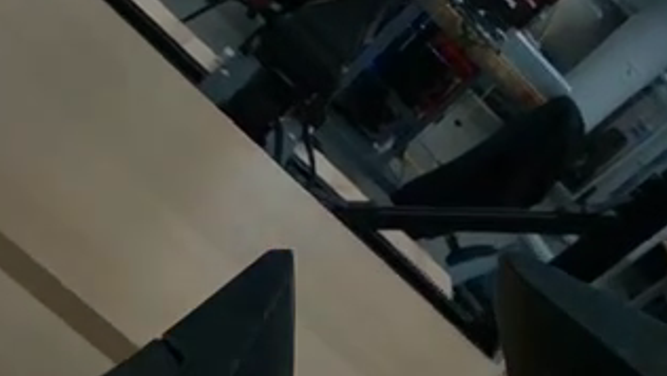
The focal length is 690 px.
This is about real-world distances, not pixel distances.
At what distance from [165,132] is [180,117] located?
0.025m

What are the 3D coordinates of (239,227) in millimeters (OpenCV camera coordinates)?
(-44, 18, 320)

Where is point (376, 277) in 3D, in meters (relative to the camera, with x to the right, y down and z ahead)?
(0.025, 0.051, 0.395)

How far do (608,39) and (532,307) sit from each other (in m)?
4.374

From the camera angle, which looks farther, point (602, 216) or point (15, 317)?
point (602, 216)

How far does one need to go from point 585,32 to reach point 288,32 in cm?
386.2

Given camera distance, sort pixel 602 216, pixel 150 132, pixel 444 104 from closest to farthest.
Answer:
1. pixel 150 132
2. pixel 602 216
3. pixel 444 104

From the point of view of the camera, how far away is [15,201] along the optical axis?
0.744 ft

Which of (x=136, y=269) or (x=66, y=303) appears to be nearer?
(x=66, y=303)

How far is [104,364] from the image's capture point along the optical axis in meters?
0.406

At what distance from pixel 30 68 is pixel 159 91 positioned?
0.078 meters

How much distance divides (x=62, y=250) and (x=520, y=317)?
17.8 cm

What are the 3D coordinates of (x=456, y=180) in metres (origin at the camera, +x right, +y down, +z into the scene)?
(0.376, -0.024, 2.089)

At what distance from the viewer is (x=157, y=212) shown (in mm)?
282

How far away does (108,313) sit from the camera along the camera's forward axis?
22.5cm

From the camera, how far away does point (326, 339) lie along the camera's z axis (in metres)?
0.308

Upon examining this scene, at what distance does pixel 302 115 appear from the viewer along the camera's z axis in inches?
29.57

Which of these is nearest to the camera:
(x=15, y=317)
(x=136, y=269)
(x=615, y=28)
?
(x=136, y=269)

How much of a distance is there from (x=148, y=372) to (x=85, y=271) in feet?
0.574

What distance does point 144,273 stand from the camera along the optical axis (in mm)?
250

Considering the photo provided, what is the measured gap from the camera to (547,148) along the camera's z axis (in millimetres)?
2043

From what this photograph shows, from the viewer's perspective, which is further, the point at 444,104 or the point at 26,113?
the point at 444,104

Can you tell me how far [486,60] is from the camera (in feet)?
7.762
